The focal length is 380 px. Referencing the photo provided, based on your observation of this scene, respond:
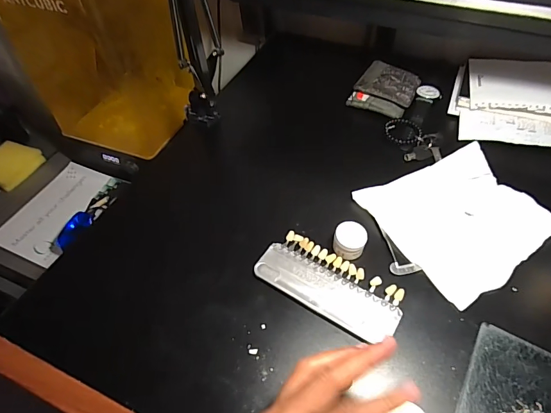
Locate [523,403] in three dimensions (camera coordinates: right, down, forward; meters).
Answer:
(0.206, 0.164, 0.311)

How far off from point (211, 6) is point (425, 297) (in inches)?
25.30

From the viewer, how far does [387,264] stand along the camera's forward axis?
40.0 cm

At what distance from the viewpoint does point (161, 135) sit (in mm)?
687

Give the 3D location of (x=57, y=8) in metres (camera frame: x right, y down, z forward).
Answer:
(-0.291, -0.265, 0.504)

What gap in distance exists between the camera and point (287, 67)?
2.512 ft

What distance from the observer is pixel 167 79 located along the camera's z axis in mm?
802

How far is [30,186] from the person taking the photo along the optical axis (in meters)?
0.753

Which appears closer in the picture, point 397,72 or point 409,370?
point 409,370

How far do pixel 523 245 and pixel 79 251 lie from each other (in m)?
0.502

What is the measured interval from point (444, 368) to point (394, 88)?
0.396 m

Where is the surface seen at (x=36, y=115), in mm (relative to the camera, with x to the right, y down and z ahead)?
(-546, -208, 865)

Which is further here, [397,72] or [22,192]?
[22,192]

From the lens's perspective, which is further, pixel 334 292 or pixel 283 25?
pixel 283 25

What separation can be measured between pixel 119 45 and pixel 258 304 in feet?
1.412

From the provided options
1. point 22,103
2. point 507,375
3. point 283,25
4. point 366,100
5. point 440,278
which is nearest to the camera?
point 507,375

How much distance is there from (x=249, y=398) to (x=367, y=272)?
167 millimetres

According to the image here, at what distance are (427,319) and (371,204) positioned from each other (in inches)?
5.62

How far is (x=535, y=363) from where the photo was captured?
1.088 feet

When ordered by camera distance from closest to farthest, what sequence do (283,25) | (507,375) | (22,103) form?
(507,375) < (283,25) < (22,103)

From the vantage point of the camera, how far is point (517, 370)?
32.8cm

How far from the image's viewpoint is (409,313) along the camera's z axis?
1.212 ft

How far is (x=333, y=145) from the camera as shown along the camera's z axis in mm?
825
